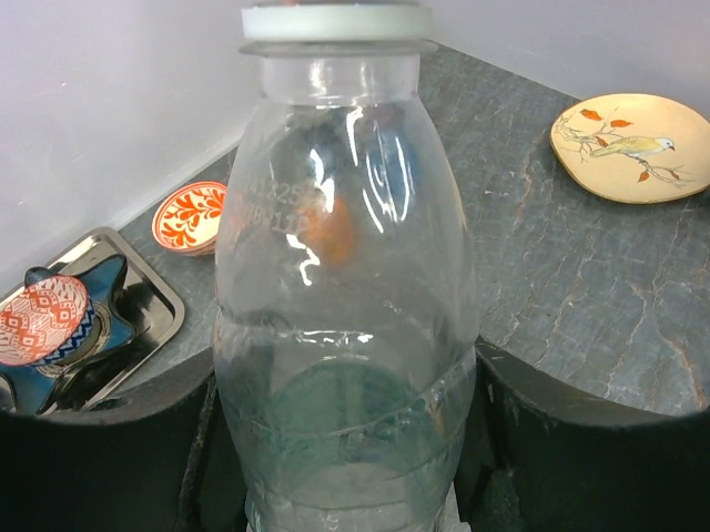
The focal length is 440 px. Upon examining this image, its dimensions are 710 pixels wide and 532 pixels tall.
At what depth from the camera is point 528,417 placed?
0.07 metres

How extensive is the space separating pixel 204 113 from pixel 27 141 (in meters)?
0.24

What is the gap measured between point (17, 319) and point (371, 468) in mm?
623

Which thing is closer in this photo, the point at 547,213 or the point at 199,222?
the point at 547,213

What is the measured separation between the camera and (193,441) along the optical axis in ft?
0.25

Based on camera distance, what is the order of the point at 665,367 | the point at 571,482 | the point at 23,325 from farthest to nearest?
the point at 23,325 > the point at 665,367 > the point at 571,482

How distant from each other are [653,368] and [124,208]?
73.5cm

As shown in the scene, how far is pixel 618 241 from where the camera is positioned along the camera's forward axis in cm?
51.2

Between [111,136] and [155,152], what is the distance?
0.07 metres

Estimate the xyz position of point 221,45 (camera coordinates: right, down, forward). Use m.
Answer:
(-0.211, -0.334, 0.647)

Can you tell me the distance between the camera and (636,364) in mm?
435

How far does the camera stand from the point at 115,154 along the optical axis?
2.060 feet

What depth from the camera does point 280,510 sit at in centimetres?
8.6

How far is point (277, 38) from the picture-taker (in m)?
0.07

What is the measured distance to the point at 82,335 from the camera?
19.90 inches

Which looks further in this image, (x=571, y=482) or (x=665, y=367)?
(x=665, y=367)

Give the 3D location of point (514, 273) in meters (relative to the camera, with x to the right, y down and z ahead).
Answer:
(0.180, 0.007, 0.512)
